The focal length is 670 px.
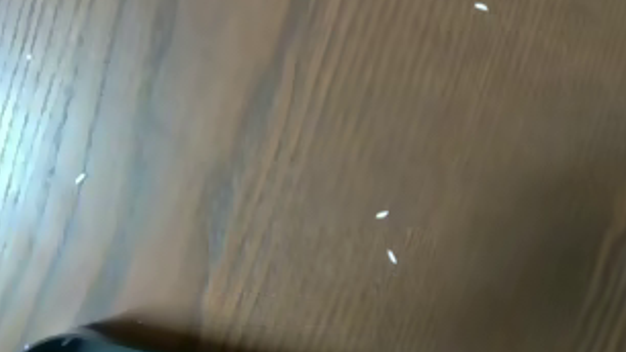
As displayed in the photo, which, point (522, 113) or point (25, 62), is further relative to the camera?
point (522, 113)

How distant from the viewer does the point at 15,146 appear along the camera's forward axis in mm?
299

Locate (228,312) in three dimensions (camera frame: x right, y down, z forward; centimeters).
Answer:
(-4.1, 6.5, 31.5)

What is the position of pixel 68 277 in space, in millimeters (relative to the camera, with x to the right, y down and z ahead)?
(-112, 47, 303)

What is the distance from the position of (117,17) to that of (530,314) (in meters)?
0.251

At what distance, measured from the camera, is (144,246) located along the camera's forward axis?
309mm

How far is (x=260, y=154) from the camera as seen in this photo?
317mm

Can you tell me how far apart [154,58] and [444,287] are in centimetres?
18.0

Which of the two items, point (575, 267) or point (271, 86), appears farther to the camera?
point (575, 267)

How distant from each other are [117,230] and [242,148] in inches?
2.72

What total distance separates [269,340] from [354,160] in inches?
3.81

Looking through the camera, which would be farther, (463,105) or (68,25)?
(463,105)

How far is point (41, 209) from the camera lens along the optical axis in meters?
0.301

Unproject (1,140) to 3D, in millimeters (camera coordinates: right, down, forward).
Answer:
(-140, -16, 297)

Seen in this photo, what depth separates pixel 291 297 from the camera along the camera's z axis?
320 millimetres

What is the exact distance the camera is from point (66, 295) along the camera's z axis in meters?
0.303

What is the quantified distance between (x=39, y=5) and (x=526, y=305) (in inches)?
10.90

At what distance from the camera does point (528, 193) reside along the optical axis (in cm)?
34.1

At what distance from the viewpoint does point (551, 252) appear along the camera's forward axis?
0.343 meters

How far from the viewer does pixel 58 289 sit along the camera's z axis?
11.89 inches

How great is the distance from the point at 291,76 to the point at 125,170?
0.089m
